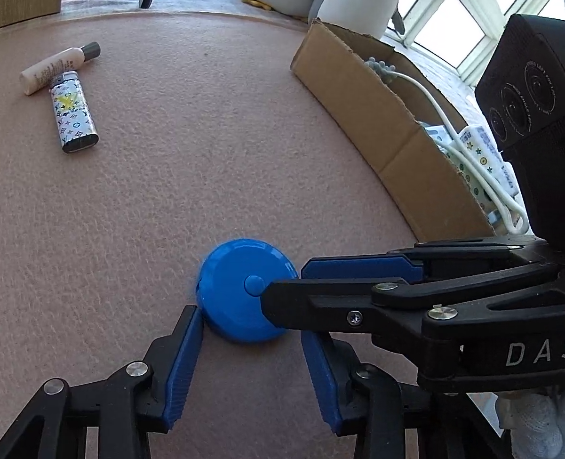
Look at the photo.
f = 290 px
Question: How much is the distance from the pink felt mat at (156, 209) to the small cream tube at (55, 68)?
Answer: 14.7 cm

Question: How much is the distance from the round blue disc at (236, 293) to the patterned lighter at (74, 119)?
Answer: 13.9 cm

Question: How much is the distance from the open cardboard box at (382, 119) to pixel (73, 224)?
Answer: 22.3 cm

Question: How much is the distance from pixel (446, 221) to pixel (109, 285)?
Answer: 21.8 cm

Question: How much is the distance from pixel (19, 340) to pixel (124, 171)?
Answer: 10.5 cm

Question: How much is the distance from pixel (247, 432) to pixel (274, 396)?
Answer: 2.2 cm

